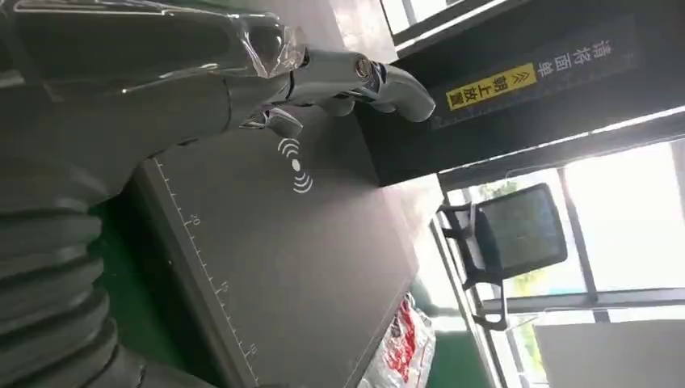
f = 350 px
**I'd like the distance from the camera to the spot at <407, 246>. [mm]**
roughly 545mm

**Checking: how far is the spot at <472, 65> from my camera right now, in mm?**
roughly 385mm

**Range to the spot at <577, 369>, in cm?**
roughly 208.8cm

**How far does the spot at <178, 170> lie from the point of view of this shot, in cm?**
roughly 24.2cm

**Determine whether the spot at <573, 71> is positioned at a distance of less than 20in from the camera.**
yes

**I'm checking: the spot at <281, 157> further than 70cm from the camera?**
no

